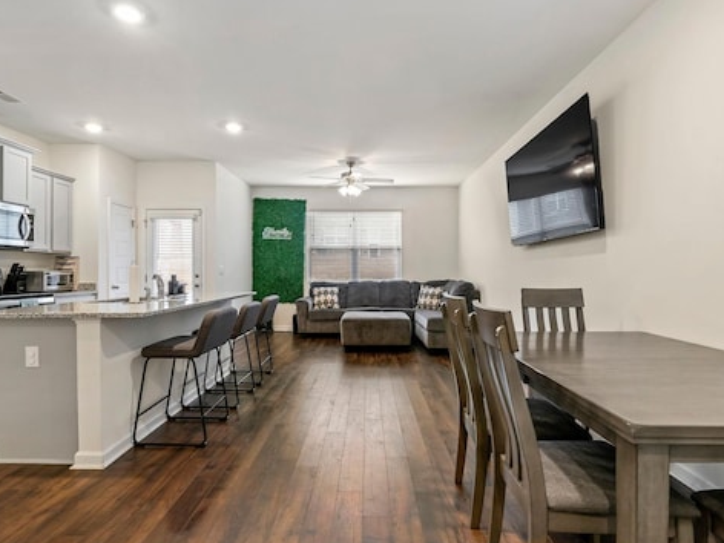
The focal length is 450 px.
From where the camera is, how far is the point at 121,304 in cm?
325

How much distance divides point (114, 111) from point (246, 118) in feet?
4.08

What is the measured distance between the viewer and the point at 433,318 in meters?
6.23

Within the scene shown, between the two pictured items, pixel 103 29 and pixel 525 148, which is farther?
pixel 525 148

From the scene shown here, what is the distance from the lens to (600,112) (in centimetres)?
316

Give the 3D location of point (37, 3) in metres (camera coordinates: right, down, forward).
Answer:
(-1.86, -1.53, 2.60)

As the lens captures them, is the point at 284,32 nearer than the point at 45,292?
Yes

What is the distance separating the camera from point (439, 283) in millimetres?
7566

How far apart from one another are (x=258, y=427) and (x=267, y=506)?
1.14 meters

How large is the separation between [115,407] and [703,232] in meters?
3.37

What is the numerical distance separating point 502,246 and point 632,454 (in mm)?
4652

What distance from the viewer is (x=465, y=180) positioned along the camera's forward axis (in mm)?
7580

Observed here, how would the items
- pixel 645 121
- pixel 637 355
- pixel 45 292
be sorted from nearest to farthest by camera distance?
pixel 637 355
pixel 645 121
pixel 45 292

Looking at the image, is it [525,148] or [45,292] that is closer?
[525,148]

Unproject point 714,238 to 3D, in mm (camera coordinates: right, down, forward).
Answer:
(1657, -155, 2147)

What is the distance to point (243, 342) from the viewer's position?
696 cm

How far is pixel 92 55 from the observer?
3.24 m

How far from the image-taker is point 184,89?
384cm

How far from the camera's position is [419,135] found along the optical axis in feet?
16.7

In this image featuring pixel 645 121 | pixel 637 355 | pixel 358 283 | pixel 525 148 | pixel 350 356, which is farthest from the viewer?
pixel 358 283

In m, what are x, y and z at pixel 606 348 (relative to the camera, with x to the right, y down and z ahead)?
(1.08, 0.34, 2.00)

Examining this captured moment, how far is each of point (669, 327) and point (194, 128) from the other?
4.63 metres

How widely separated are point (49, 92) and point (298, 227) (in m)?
4.61
